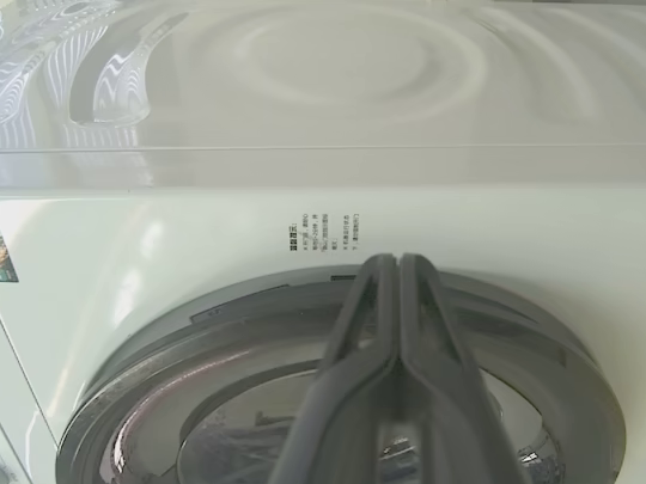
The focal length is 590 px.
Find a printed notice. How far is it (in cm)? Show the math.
Location: (321, 232)
Endpoints: (287, 233), (360, 233)
Apparent size = 360 − 287 = 73 px
True size ≈ 4.9 cm
Distance from the camera = focal length × true size / apparent size = 590 × 4.9 / 73 = 39.6 cm
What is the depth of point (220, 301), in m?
0.412
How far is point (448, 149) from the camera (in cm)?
43.1
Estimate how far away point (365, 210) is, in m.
0.394
